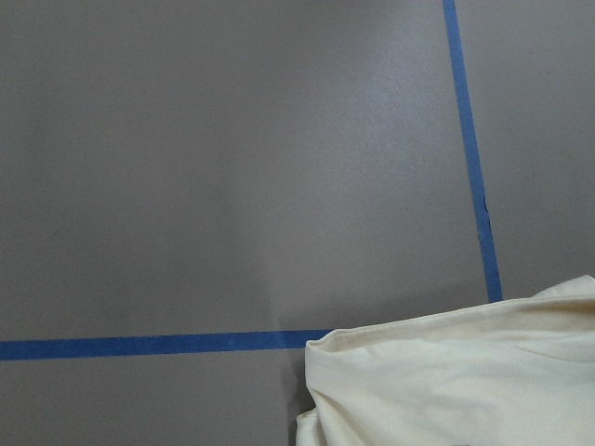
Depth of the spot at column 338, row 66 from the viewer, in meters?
The spot at column 338, row 66 sits about 0.302 m away.

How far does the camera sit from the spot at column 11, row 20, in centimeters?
Roughly 27.8 cm.

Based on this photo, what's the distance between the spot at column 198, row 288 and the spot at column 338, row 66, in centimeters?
Close to 17.9 cm.

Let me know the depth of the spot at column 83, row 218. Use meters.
Around 0.253 m.

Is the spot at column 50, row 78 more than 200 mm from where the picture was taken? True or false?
True

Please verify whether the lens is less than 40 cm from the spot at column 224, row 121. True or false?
True

